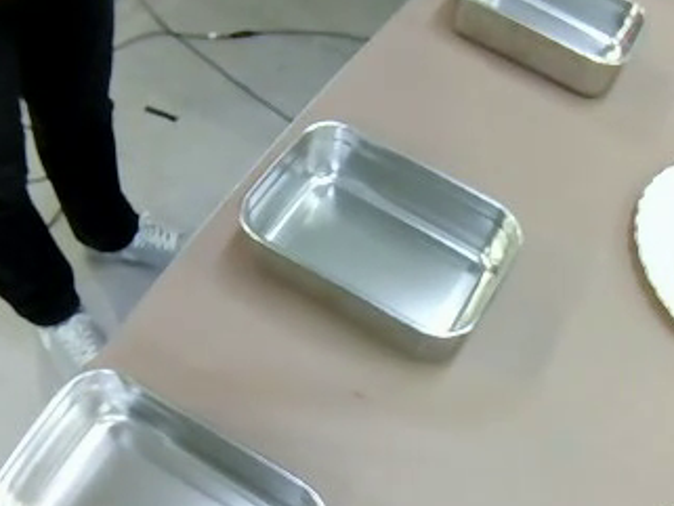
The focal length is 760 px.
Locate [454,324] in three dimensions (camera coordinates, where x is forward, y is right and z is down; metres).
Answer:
(0.554, 0.086, 0.052)

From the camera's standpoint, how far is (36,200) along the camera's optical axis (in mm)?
1699

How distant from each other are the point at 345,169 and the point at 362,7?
1.662m

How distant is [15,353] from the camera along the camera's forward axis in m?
1.513

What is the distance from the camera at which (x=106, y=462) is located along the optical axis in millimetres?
473

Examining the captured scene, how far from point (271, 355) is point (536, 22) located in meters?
0.473

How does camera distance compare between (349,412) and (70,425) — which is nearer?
(70,425)

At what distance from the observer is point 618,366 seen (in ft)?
1.818

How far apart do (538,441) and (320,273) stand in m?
0.194

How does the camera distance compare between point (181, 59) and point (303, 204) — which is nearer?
point (303, 204)

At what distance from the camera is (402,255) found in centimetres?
58.6

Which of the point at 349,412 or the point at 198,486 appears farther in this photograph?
the point at 349,412

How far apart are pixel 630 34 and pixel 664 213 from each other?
0.717ft

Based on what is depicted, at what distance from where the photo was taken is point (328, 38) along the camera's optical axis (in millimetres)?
2044

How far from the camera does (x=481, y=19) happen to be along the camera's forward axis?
0.709 m

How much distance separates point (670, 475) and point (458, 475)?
0.541ft

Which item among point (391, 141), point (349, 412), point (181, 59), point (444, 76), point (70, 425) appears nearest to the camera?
point (70, 425)

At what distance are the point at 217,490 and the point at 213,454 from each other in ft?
0.096

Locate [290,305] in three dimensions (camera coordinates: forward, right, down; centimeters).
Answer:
(55.6, -3.4, 3.8)

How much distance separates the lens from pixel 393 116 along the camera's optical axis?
67.1 centimetres

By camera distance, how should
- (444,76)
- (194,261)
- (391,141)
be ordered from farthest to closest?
(444,76), (391,141), (194,261)

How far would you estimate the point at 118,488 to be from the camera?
0.467 m

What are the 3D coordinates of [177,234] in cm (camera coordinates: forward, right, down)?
(167.1, -35.4, -4.6)
